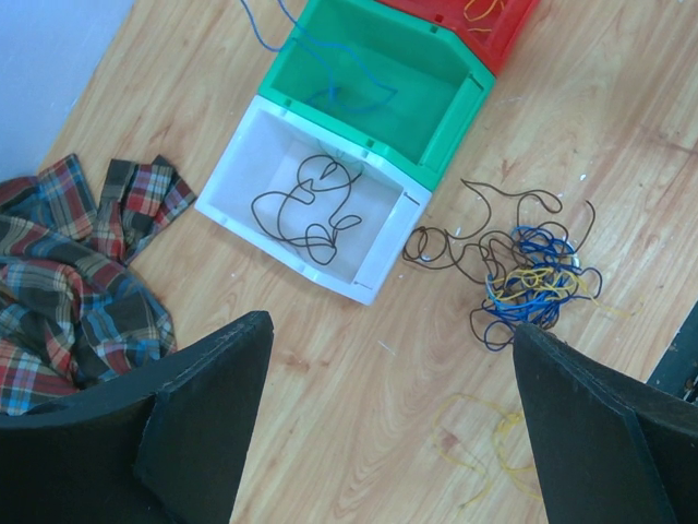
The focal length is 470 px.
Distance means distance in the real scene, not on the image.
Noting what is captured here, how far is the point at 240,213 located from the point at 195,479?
396mm

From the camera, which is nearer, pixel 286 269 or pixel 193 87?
pixel 286 269

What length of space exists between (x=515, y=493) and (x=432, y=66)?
405 mm

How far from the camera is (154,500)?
8.1cm

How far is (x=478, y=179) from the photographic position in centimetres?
45.0

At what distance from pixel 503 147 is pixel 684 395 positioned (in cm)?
27.5

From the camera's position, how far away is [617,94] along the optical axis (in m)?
0.418

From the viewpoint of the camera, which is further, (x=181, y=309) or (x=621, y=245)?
(x=181, y=309)

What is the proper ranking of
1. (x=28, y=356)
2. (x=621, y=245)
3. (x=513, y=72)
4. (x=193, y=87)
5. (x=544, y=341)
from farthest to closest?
(x=193, y=87)
(x=28, y=356)
(x=513, y=72)
(x=621, y=245)
(x=544, y=341)

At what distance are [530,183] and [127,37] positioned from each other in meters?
0.513

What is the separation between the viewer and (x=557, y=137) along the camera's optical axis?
16.94 inches

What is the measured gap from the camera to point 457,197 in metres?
0.454

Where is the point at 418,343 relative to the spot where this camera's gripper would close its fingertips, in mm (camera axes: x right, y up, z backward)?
(54, -58, -302)

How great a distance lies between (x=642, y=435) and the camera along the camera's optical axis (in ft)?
0.219

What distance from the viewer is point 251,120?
0.443 metres

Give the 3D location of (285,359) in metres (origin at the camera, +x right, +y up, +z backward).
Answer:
(-0.064, -0.100, -0.491)

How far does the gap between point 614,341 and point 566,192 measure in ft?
0.464

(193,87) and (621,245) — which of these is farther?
(193,87)

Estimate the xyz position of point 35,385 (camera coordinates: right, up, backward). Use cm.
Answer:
(-32.3, -12.8, -51.4)

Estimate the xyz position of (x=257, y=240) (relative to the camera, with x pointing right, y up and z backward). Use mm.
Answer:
(-79, 19, -426)

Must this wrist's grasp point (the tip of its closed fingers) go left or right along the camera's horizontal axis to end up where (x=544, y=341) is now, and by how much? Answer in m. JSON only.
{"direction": "right", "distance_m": 0.036}

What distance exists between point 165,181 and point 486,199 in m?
0.352

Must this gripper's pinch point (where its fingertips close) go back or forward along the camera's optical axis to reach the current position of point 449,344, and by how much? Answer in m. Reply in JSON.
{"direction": "forward", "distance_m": 0.292}

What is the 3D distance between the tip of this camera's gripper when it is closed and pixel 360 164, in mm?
299

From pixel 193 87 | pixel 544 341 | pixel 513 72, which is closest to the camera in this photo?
pixel 544 341

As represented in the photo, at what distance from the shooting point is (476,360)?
432mm

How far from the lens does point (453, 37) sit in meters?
0.393
